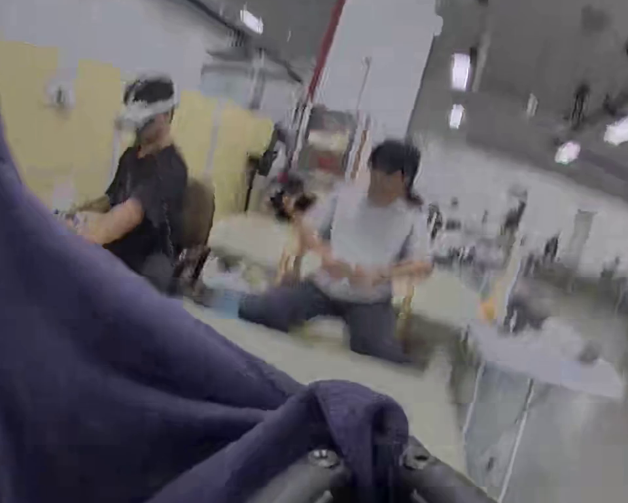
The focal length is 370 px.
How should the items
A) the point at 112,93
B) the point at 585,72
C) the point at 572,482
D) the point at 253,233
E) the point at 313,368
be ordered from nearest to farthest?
the point at 313,368 → the point at 572,482 → the point at 112,93 → the point at 253,233 → the point at 585,72

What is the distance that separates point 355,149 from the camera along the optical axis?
3843 millimetres

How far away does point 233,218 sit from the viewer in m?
3.03

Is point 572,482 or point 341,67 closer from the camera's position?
point 572,482

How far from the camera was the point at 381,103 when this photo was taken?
3.94 meters

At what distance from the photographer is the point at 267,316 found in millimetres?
1310

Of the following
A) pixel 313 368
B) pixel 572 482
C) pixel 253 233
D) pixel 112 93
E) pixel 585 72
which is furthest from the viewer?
pixel 585 72

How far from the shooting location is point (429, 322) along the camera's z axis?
1769 millimetres

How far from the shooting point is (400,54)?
12.415 feet

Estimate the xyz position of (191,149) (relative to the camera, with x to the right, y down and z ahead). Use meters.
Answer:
(-0.989, -0.814, 2.832)

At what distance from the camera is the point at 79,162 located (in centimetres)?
192.0

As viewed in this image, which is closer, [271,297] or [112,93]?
[271,297]

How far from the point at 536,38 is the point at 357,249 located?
780.3cm

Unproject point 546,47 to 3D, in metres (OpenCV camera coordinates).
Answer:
(4.847, -4.613, 6.270)

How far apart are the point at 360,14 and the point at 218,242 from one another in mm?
3310

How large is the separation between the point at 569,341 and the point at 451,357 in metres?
0.83

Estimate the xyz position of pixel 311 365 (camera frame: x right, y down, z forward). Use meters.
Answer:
(-0.013, 0.322, 1.024)

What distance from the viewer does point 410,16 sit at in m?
3.66

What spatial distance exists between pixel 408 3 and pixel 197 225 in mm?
3665

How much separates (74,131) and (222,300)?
1.31m

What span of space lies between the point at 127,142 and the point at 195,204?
2.978ft

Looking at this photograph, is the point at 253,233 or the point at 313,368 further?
the point at 253,233

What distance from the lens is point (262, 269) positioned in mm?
2049
